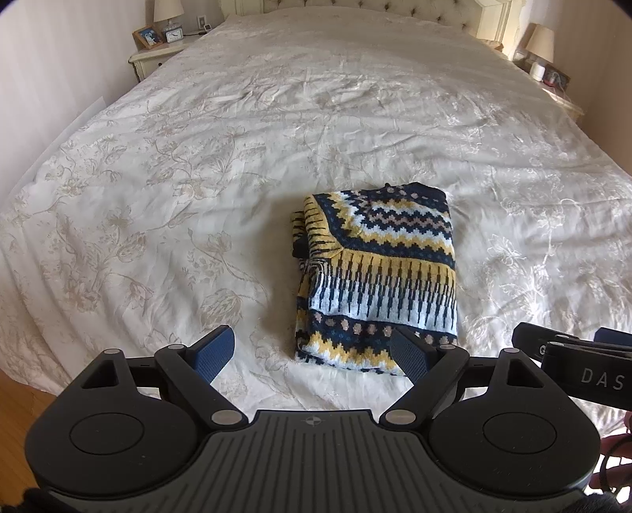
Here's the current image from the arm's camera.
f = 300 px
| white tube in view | no |
